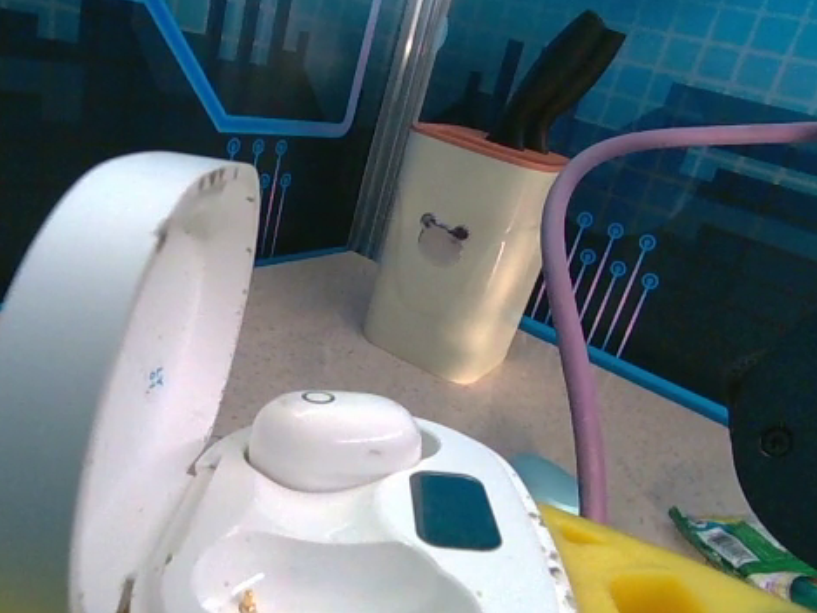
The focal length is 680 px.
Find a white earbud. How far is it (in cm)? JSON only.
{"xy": [317, 443], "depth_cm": 7.5}
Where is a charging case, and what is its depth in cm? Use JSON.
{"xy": [406, 592], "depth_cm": 5.9}
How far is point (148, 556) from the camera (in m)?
0.062
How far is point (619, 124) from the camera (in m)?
0.742
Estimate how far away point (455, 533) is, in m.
0.065
